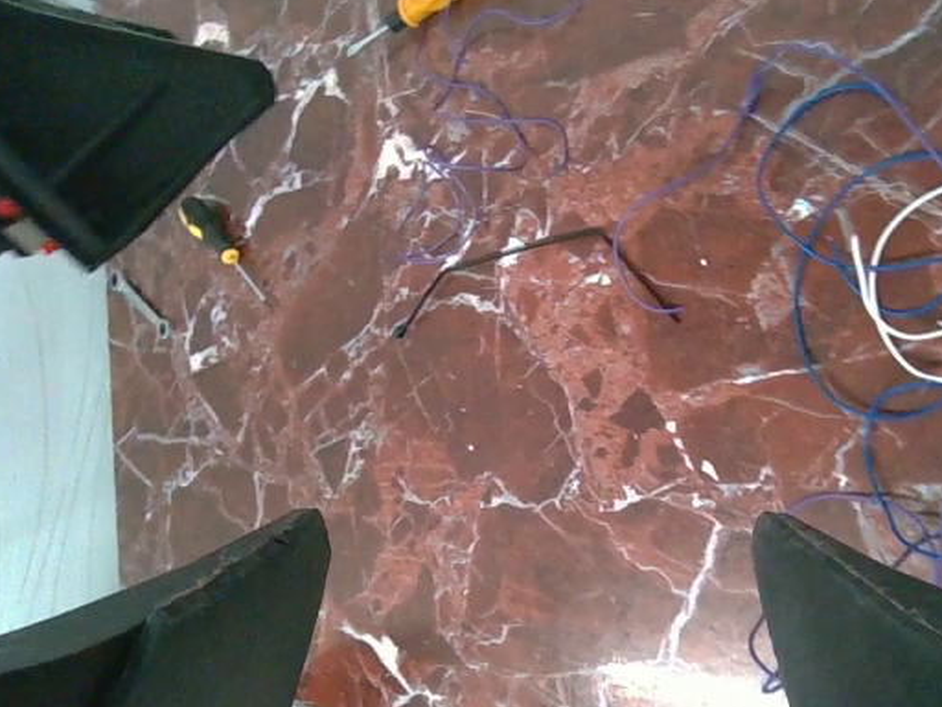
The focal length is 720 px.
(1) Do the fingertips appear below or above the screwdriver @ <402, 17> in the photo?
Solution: Below.
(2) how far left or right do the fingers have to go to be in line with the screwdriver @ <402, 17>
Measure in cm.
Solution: Left: 8.7 centimeters.
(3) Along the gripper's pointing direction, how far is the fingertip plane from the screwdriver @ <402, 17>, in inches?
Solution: 16.6 inches.
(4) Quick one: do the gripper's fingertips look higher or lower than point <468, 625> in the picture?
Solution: Higher.
